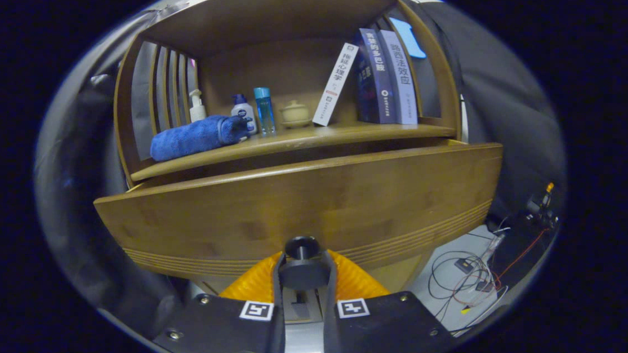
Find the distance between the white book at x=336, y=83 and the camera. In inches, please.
~13.3 inches
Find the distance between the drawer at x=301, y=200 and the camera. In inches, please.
~5.2 inches
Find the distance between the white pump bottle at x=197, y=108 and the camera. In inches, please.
~14.8 inches
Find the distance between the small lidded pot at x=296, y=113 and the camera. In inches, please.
~16.3 inches
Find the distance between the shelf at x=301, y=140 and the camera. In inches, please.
~7.9 inches
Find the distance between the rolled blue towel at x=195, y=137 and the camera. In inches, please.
~9.1 inches
